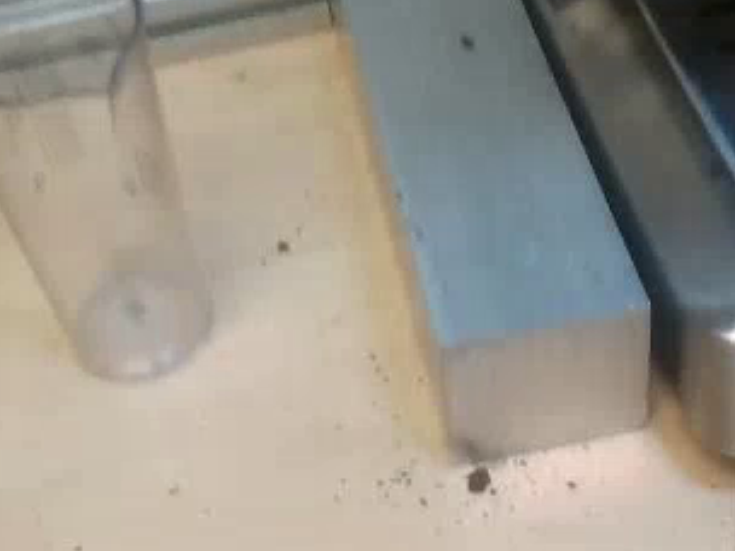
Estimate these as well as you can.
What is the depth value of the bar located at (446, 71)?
I'd say 407 mm.
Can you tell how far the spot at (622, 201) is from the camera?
I'd estimate 371 mm.
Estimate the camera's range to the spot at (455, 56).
I'd say 411 mm.
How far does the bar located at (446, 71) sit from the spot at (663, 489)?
~127 mm
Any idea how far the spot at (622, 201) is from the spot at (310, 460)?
It's about 104 mm.
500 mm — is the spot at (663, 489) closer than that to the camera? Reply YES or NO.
YES
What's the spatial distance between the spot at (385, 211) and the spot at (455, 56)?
It's about 48 mm.
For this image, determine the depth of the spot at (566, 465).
Looks like 375 mm.
